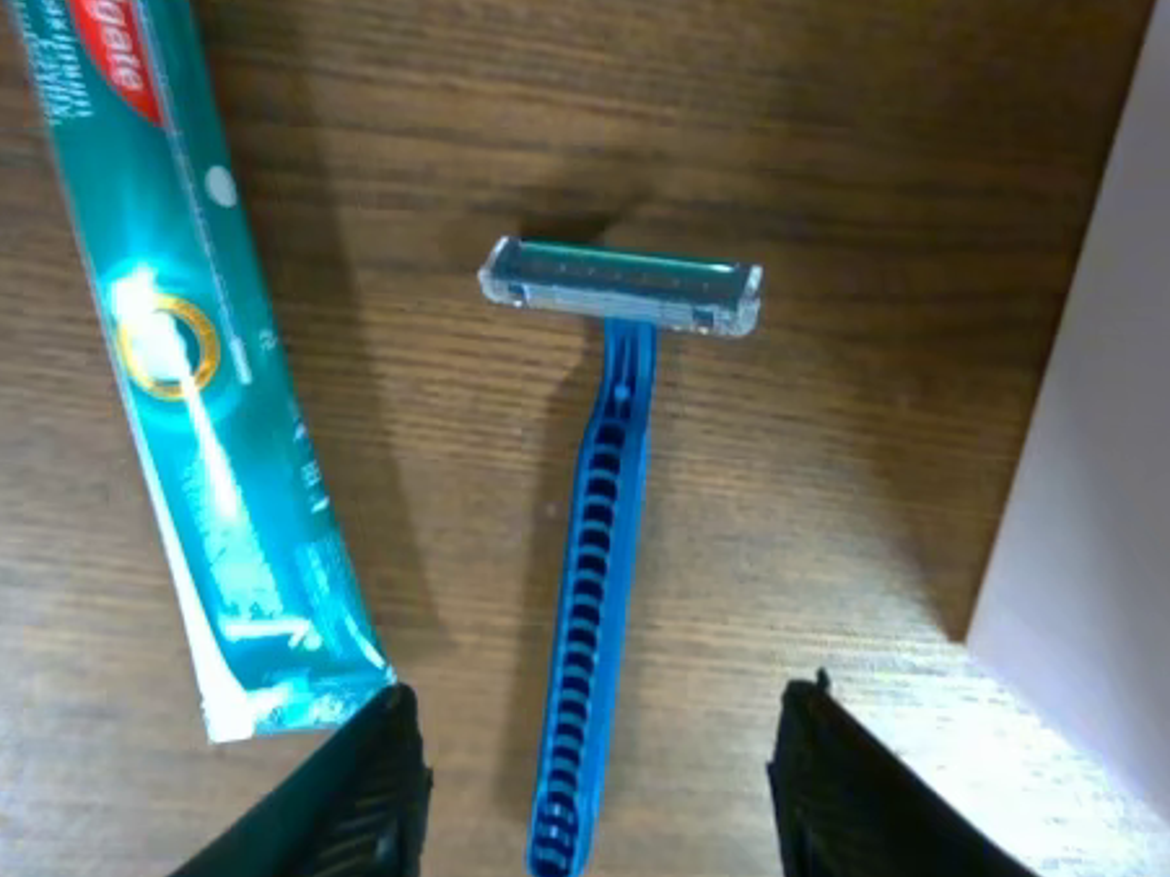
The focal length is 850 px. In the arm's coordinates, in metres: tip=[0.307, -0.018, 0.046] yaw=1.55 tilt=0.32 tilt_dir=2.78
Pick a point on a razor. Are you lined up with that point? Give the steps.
Razor: pixel (603, 533)
Going straight down, the gripper lands at: (568, 578)
Offset right in the picture ≈ 0.007 m
Offset up in the picture ≈ 0.007 m
Picture right, in the arm's axes = (cos(yaw), sin(yaw)) = (cos(1.55), sin(1.55)) = (0.021, 1.000)
Picture up, in the arm's axes = (-sin(yaw), cos(yaw)) = (-1.000, 0.021)
Move = offset right · picture right + offset up · picture up = 0.007 · (0.021, 1.000) + 0.007 · (-1.000, 0.021) = (-0.007, 0.007) m
Goal = tip + move = (0.307, -0.018) + (-0.007, 0.007) = (0.300, -0.011) m
Distance to move = √((-0.007)² + 0.007²) = 0.010 m
Lined up (within 0.02 m)? 0.010 < 0.02, so yes
